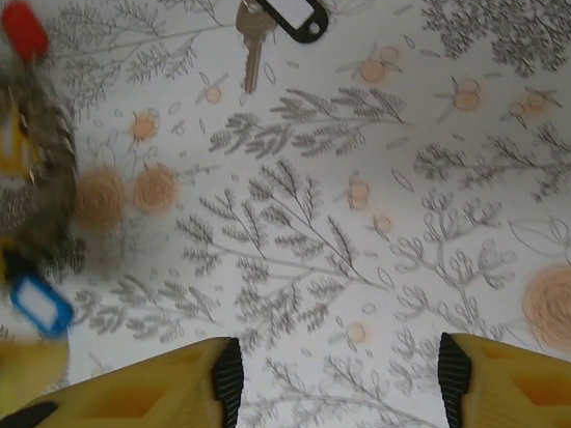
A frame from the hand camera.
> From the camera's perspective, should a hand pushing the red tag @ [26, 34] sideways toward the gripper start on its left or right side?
left
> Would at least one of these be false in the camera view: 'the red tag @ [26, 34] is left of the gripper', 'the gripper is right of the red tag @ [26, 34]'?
no
